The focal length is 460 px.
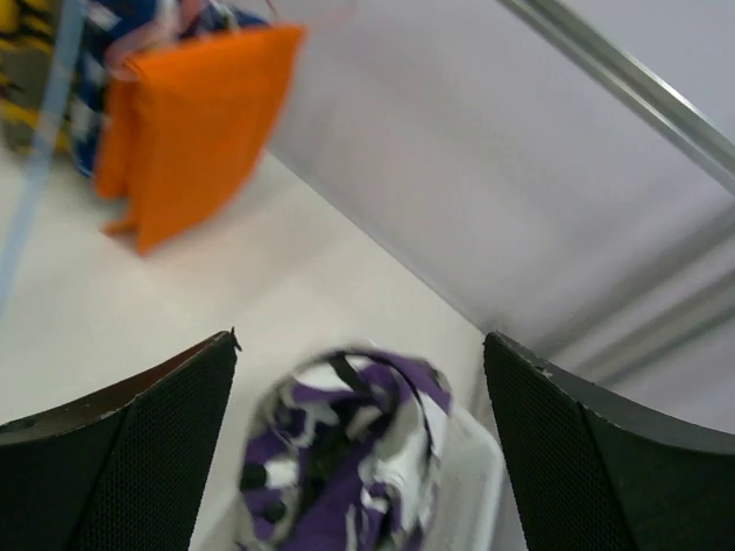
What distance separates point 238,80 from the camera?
1.669 feet

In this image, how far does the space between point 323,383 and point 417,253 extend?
0.604 m

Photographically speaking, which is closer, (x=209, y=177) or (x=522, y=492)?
(x=522, y=492)

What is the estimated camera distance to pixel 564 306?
2.845 feet

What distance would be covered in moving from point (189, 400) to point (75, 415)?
0.102ft

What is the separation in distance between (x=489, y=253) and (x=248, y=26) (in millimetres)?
563

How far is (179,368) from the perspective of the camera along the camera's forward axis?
0.107 metres

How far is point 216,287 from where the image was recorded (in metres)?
0.653

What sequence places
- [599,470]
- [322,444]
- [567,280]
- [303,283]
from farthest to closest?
1. [567,280]
2. [303,283]
3. [322,444]
4. [599,470]

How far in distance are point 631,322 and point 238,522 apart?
69.1 centimetres

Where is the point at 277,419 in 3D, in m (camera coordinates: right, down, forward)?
(-0.074, 0.120, 0.376)

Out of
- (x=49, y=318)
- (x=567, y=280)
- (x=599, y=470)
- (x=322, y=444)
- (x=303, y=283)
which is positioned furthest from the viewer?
(x=567, y=280)

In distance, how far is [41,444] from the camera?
0.063m

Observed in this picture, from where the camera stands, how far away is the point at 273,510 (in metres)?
0.386

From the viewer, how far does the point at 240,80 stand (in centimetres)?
51.0

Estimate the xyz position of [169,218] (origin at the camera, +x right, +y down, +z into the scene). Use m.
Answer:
(-0.254, -0.073, 0.584)

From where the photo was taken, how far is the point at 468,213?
861mm

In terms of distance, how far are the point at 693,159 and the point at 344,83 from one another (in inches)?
23.95

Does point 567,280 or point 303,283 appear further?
point 567,280

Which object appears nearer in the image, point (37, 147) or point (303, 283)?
point (37, 147)

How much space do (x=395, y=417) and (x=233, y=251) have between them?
1.464 feet

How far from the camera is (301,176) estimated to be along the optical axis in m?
0.970

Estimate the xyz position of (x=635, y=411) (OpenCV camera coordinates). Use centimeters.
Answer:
(5.1, 2.6, 8.5)
